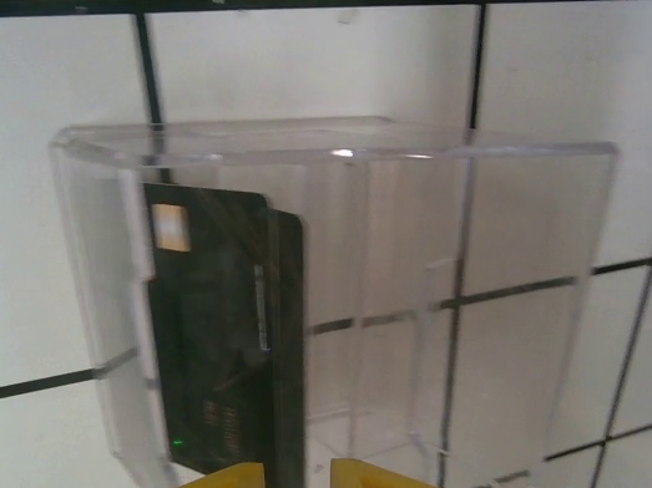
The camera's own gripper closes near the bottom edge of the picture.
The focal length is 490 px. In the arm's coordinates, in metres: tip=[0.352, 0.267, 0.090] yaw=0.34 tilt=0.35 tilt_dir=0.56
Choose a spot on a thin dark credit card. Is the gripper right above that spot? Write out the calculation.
Thin dark credit card: pixel (218, 350)
Where the gripper would land: (255, 404)
Error right in the picture ≈ -0.006 m
Error up in the picture ≈ 0.013 m
Picture right, in the arm's axes = (cos(yaw), sin(yaw)) = (cos(0.34), sin(0.34)) = (0.943, 0.333)
Picture up, in the arm's axes = (-sin(yaw), cos(yaw)) = (-0.333, 0.943)
Move = error right × picture right + error up × picture up = -0.006 × (0.943, 0.333) + 0.013 × (-0.333, 0.943) = (-0.010, 0.010) m
Goal = tip + move = (0.352, 0.267) + (-0.010, 0.010) = (0.342, 0.277) m
Length of the move = √((-0.010)² + 0.010²) = 0.014 m
Lined up (within 0.02 m)? 0.014 < 0.02, so yes
